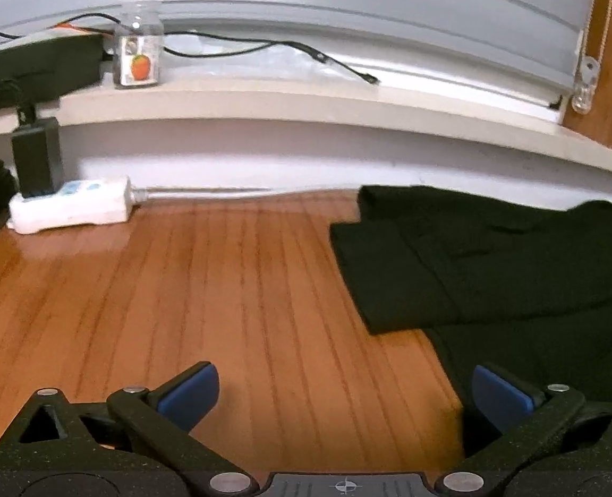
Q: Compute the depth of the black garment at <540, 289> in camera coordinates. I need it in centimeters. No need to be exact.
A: Close to 29cm.
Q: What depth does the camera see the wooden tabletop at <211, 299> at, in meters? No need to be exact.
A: The wooden tabletop at <211, 299> sits about 0.25m away.
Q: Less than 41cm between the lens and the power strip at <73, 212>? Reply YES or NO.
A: YES.
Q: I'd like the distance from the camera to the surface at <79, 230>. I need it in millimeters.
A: Its depth is about 320mm.
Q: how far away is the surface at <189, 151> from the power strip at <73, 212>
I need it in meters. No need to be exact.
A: That's roughly 0.14m.
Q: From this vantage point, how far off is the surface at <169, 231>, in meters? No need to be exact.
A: About 0.33m from the camera.
